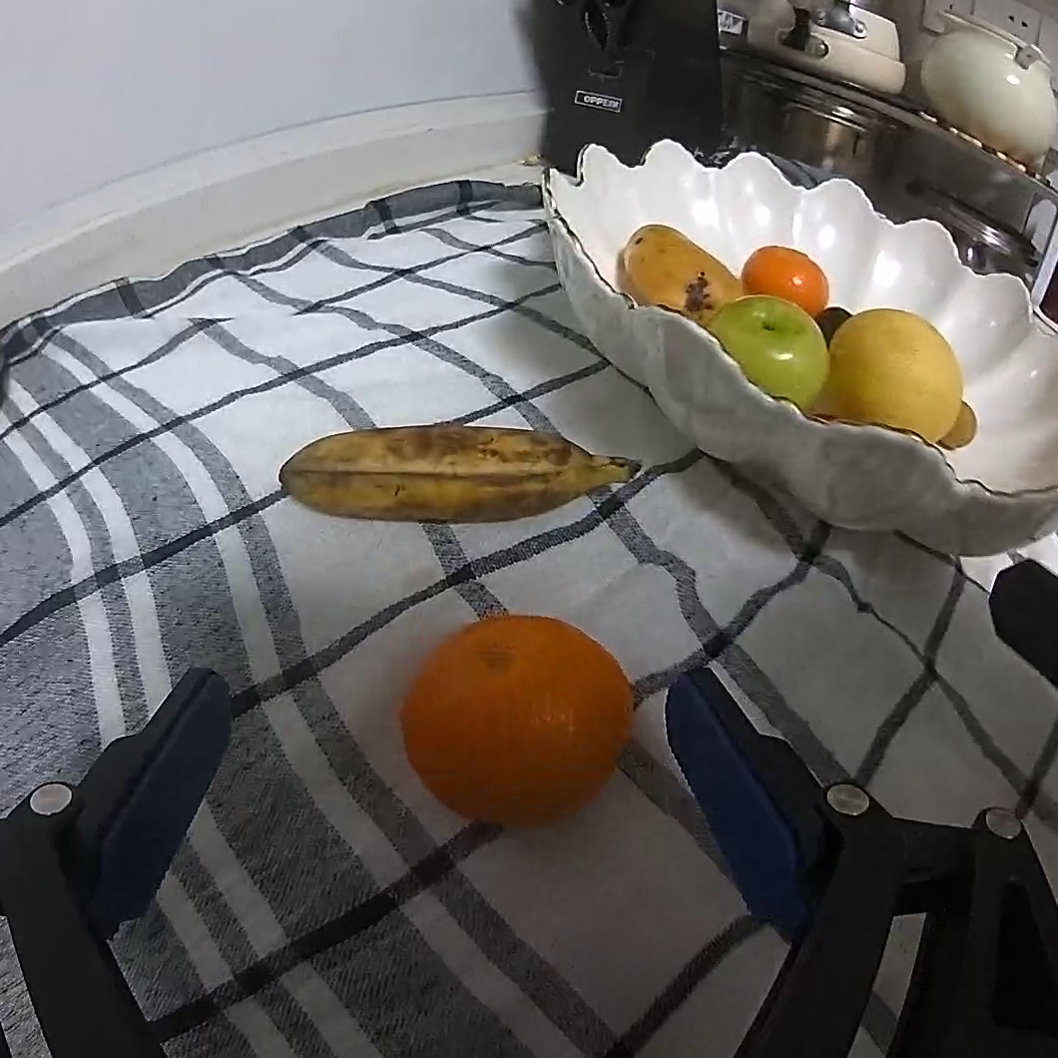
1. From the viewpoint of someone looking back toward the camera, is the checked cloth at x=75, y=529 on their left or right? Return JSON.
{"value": "right"}
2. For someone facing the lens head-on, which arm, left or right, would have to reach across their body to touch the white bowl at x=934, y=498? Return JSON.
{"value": "right"}
